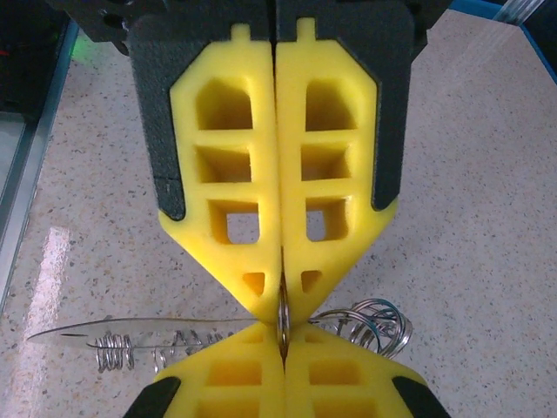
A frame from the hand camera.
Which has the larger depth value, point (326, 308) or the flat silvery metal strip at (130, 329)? Point (326, 308)
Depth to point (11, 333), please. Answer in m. ~0.213 m
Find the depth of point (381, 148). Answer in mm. ~71 mm
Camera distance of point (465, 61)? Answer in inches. ~20.5 in
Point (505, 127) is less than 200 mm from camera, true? No
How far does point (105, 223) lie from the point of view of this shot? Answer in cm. ~26.1 cm
